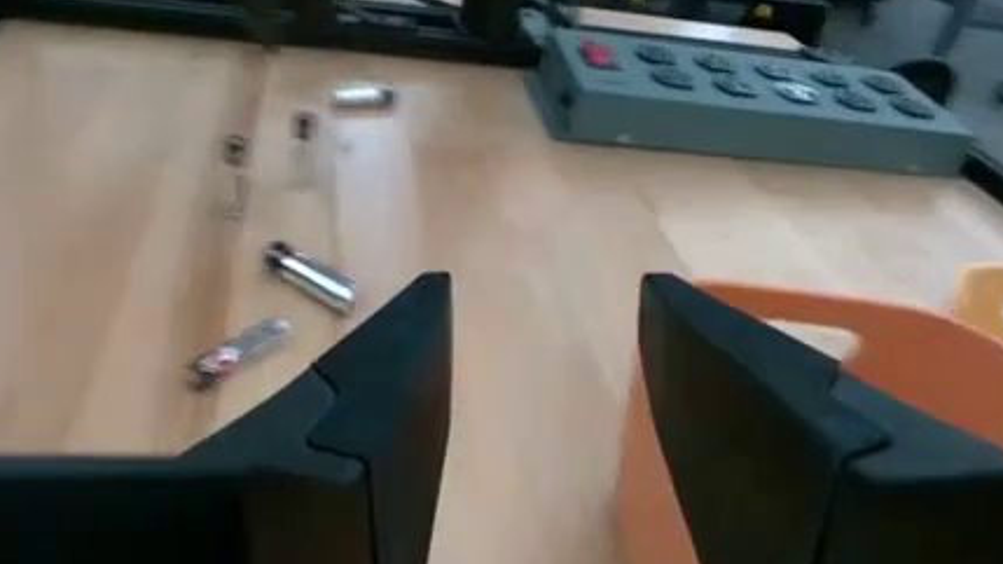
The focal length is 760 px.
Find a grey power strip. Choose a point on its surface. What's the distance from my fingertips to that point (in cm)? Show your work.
Where the fingertips would meet: pixel (545, 299), depth ~ 10.9 cm
Grey power strip: pixel (637, 92), depth ~ 50.9 cm
Forward = object depth - fingertip depth = 50.9 - 10.9 = 40.0 cm
Right of the fingertips ~ 10.0 cm
Down from the fingertips ~ -7.1 cm
Distance = sqrt(forward**2 + right**2 + down**2) = sqrt(40.0**2 + 10.0**2 + (-7.1)**2) = 41.8 cm
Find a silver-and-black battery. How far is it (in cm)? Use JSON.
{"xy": [330, 286], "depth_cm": 33.8}
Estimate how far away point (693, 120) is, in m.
0.520
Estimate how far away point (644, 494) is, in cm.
24.8
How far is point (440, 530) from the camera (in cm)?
25.2
